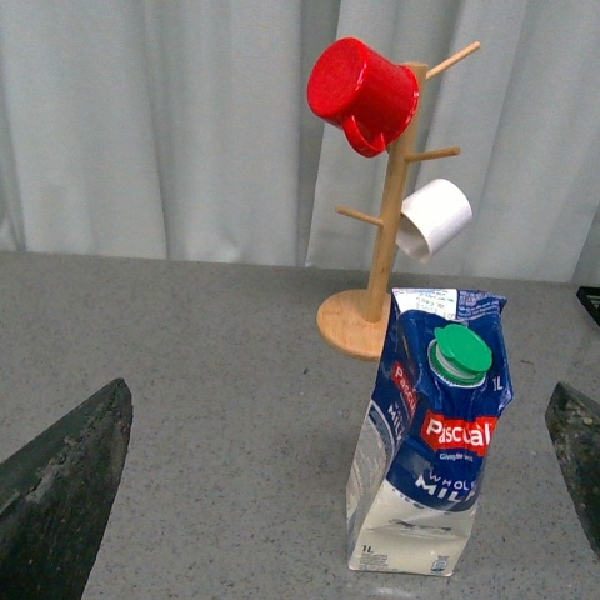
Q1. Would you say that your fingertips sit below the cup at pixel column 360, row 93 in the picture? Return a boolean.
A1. true

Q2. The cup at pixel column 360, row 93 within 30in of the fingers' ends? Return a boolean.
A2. true

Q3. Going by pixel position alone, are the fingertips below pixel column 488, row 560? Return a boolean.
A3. false

